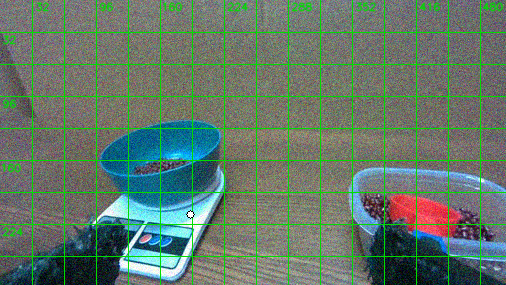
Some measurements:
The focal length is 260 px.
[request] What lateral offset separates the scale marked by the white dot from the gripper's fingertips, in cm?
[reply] Left 8.4 centimetres.
